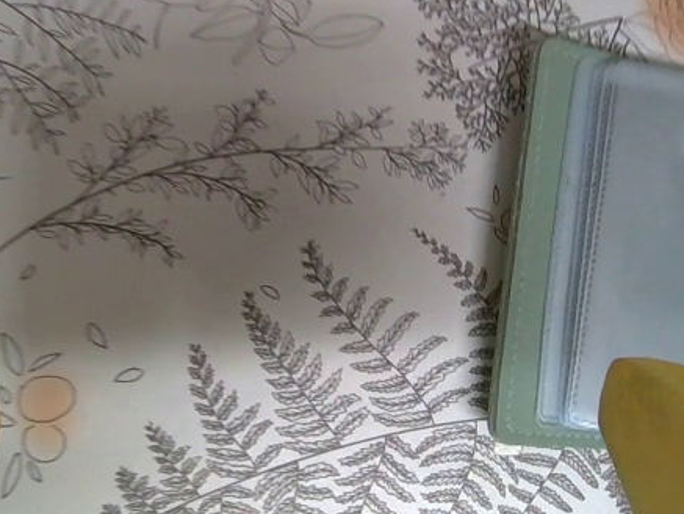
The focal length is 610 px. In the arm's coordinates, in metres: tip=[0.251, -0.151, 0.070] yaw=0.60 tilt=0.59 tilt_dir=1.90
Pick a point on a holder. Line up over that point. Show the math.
Holder: at (633, 245)
Where the gripper would land: (254, 334)
Error right in the picture: about 0.100 m
Error up in the picture: about 0.020 m
Picture right, in the arm's axes = (cos(yaw), sin(yaw)) = (cos(0.60), sin(0.60)) = (0.825, 0.565)
Picture up, in the arm's axes = (-sin(yaw), cos(yaw)) = (-0.565, 0.825)
Move = error right * picture right + error up * picture up = 0.100 * (0.825, 0.565) + 0.020 * (-0.565, 0.825) = (0.071, 0.073) m
Goal = tip + move = (0.251, -0.151) + (0.071, 0.073) = (0.322, -0.078) m
Distance to move = sqrt(0.071^2 + 0.073^2) = 0.102 m
Lined up before the move (within 0.02 m)? 0.102 >= 0.02, so no
